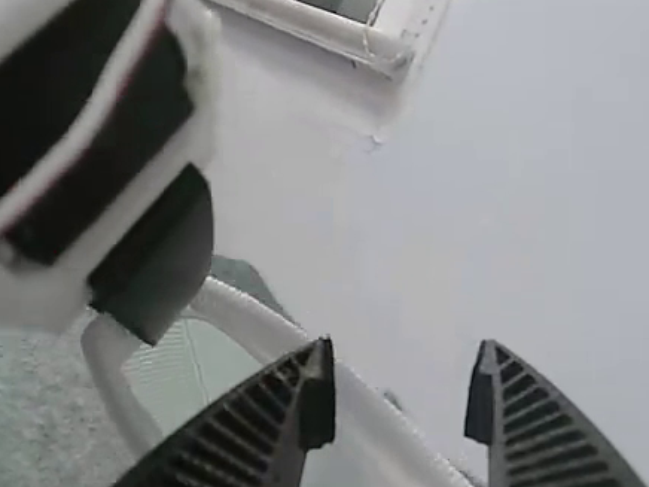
Q1. Give me the depth of the spot at (305, 386).
a: 11 cm
b: 6 cm
A1. a: 11 cm

Q2. Camera-to-spot at (344, 30) range?
a: 55 cm
b: 95 cm
c: 32 cm
A2. a: 55 cm

Q3. From the camera's point of view, which is nearer: the spot at (250, 274) or the spot at (380, 221)?
a: the spot at (380, 221)
b: the spot at (250, 274)
A3. a: the spot at (380, 221)

Q4. How far are the spot at (457, 149) and the spot at (380, 221) from each other?
a: 9 cm
b: 18 cm
c: 6 cm
d: 13 cm
A4. a: 9 cm

Q5. Which of the spot at (334, 310) and the spot at (563, 273) is at the greater distance from the camera?
a: the spot at (563, 273)
b: the spot at (334, 310)
A5. b: the spot at (334, 310)

